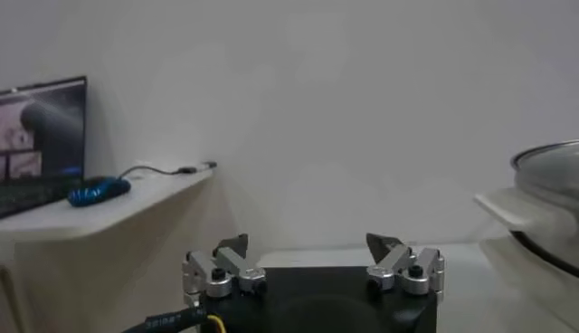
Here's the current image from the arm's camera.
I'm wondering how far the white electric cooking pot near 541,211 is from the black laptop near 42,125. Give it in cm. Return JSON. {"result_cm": 93.4}
